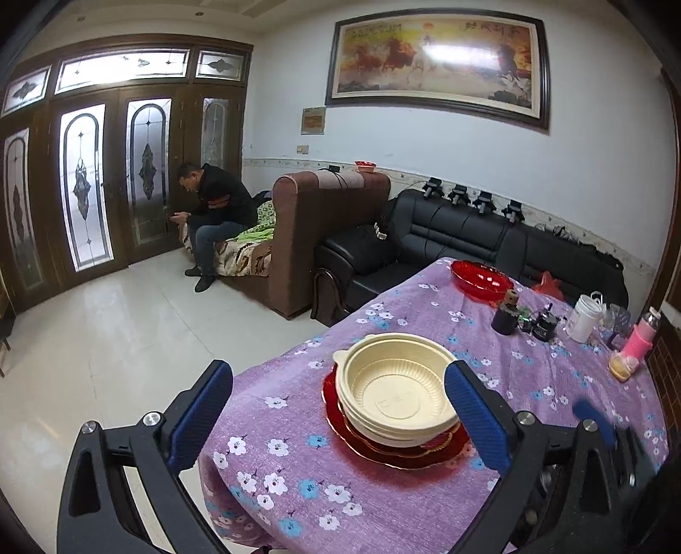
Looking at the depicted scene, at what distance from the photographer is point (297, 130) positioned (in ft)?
7.792

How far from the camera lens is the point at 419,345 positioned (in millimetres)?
319

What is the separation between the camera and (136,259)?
87.81 inches

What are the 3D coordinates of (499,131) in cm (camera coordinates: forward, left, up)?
(132.6, -110.7, 107.3)

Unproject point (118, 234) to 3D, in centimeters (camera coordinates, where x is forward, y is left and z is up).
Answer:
(196.4, 230.1, 54.2)

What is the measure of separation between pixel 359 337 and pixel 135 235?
113.68 inches

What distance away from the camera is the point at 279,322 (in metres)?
1.687

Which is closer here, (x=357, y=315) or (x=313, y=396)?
(x=313, y=396)

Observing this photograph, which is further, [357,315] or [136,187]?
[136,187]

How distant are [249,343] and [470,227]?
5.071ft

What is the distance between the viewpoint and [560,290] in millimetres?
1038

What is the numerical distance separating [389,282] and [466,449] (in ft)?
4.037

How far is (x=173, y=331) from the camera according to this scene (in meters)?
1.471

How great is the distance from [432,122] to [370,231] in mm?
998

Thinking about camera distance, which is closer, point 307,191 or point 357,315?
point 357,315

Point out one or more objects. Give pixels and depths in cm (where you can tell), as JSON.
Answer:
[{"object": "separate red bowl", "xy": [481, 277], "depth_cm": 73.0}, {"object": "white jar", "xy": [585, 318]}, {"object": "man", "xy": [212, 217], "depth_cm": 177.5}, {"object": "small dark pot", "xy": [506, 318], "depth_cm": 49.0}, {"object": "purple flowered tablecloth", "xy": [425, 502], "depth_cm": 20.2}, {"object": "pink bottle", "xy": [639, 338]}]

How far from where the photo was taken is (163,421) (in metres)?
0.061

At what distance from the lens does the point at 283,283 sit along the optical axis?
1.597 m
